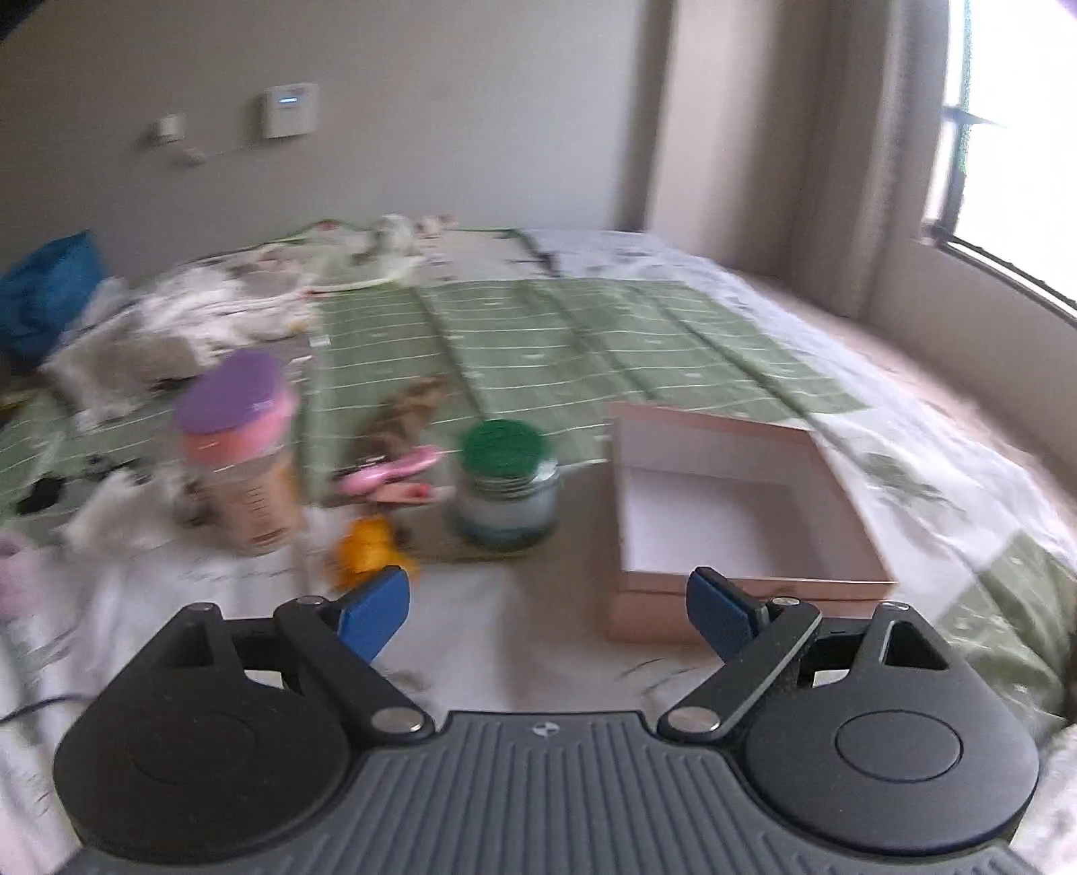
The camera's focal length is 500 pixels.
Query: If a vertical line swept across the image from left to right, which would it hit last: the green-lidded jar or the purple lid?
Result: the green-lidded jar
Query: A speaker who always confuses left and right asks for 'the left one' of the purple lid and the green-lidded jar in this picture. Which do they actually want, the purple lid or the green-lidded jar?
Result: the green-lidded jar
Query: With pixel columns counted from the left edge, is the pink box at (746, 499)'s column minus the centre column negative or positive?
Result: positive
